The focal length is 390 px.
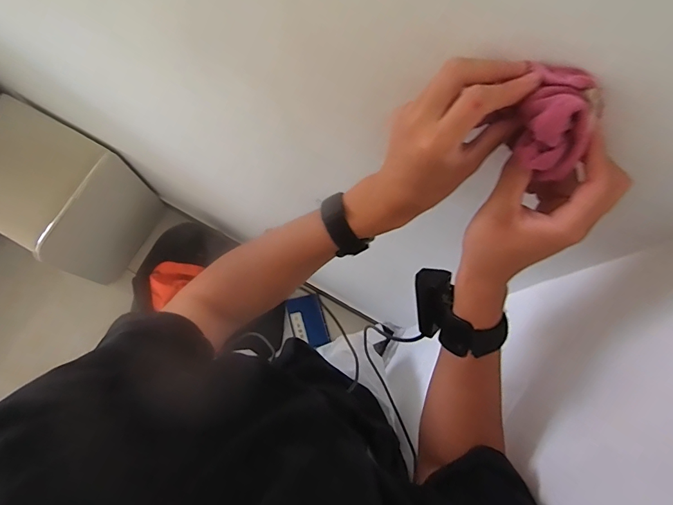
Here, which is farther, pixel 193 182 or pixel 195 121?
pixel 193 182

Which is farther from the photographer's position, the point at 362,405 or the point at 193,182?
the point at 193,182

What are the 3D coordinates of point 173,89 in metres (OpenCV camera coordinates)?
(-0.488, -0.486, 1.130)

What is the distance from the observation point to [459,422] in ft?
1.22

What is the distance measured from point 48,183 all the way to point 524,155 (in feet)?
5.35

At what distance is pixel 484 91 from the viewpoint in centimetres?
25.5

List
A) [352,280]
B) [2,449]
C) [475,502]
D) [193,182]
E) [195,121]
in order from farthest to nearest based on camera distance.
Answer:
[352,280] → [193,182] → [195,121] → [475,502] → [2,449]

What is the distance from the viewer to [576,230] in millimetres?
298

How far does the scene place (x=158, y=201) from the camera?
58.04 inches

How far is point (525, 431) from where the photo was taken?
412 millimetres

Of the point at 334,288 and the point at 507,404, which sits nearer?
the point at 507,404

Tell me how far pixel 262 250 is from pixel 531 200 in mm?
240

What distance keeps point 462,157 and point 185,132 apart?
110.7cm

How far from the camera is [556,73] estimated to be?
0.872 feet

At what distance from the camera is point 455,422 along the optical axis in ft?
1.22

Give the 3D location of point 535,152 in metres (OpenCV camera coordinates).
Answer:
(0.131, -0.066, 0.274)

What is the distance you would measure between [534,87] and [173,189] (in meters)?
1.29

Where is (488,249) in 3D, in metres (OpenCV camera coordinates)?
(0.118, -0.003, 0.322)

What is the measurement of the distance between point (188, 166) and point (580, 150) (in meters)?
1.20

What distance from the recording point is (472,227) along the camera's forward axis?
12.96 inches

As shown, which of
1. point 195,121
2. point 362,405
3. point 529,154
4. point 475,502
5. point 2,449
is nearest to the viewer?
point 2,449

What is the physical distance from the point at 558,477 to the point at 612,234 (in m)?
0.26

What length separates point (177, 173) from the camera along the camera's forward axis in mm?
1283
